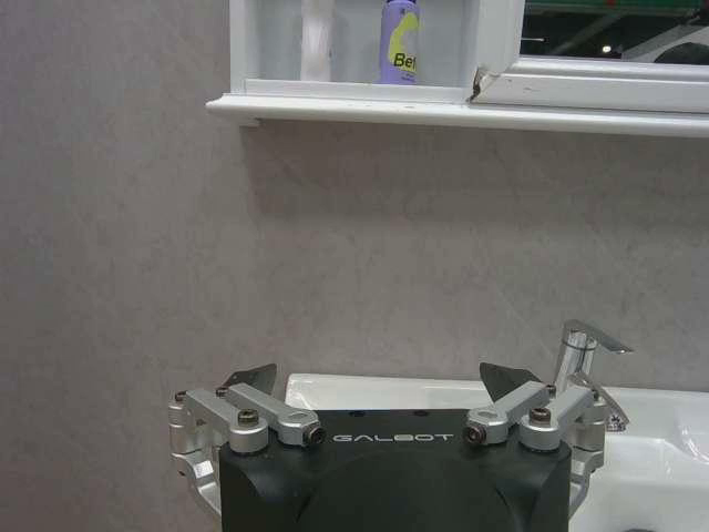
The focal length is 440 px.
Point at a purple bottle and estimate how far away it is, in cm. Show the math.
Pixel: (400, 17)
Endpoints: (381, 41), (417, 42)
Size in the image = √((417 − 381)² + (42 − 41)²) = 36 px
Physical size ≈ 4.1 cm
Distance from the camera = focal length × physical size ÷ size in the image = 440 × 4.1 ÷ 36 = 50.1 cm
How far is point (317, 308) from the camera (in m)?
0.649
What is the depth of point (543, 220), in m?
0.614
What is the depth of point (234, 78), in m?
0.494
